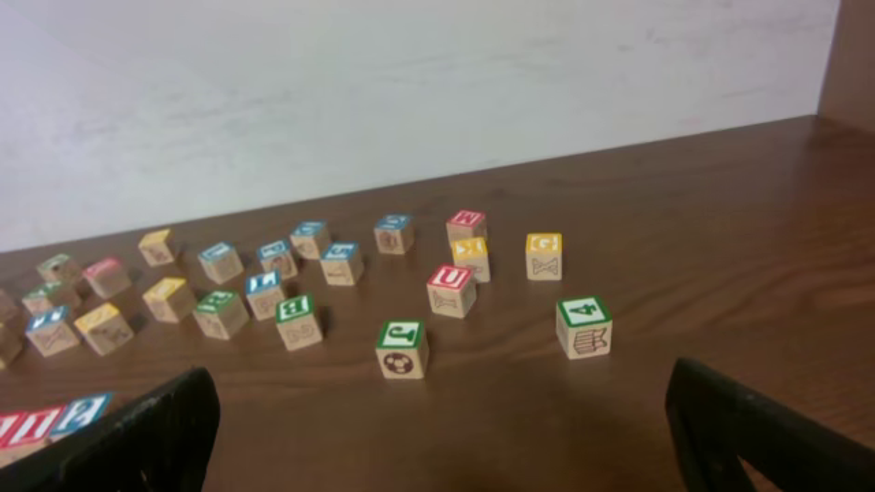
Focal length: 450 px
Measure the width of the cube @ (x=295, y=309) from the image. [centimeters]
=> Roughly 3.0 cm.
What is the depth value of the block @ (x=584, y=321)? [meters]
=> It's 0.302 m away.
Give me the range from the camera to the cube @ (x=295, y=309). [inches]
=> The cube @ (x=295, y=309) sits about 14.2 in away.
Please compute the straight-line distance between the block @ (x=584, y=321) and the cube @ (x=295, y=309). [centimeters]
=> Straight line: 22.3 cm.
